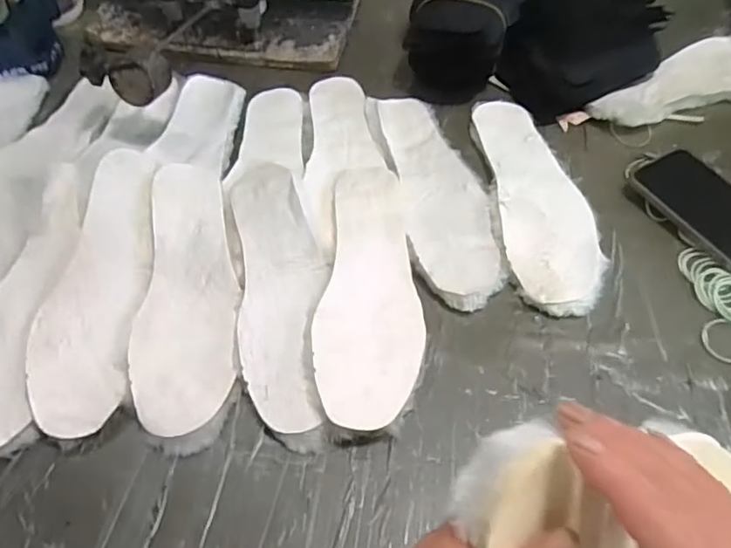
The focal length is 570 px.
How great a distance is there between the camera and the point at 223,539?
0.40 meters

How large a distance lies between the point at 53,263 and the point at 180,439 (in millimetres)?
203

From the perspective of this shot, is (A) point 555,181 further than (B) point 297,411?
Yes

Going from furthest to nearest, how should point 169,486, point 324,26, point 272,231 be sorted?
point 324,26 > point 272,231 > point 169,486

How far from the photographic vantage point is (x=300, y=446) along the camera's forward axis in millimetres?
431

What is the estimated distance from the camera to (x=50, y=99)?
70.6 centimetres

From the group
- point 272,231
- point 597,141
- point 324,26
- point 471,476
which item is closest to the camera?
point 471,476

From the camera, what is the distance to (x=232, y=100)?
675 mm

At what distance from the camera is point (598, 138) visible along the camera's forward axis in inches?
24.95

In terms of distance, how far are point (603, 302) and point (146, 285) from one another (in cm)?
40.5

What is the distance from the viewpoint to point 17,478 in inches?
16.48

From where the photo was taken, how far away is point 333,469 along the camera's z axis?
16.71 inches

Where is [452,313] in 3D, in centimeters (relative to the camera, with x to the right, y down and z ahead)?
(7.6, 3.5, 50.4)

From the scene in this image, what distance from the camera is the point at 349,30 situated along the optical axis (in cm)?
77.2

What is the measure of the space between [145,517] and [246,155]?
1.189 ft

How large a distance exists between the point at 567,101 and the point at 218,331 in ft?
1.50

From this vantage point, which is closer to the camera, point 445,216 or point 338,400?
point 338,400

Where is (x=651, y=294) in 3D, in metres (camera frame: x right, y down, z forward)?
(0.253, 0.018, 0.507)

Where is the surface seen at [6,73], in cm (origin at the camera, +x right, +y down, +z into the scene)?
(-43.3, -24.2, 69.0)

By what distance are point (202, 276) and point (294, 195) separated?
0.370 feet

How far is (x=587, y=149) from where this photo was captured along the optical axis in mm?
623

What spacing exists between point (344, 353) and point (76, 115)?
0.45 meters

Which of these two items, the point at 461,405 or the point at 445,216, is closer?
the point at 461,405
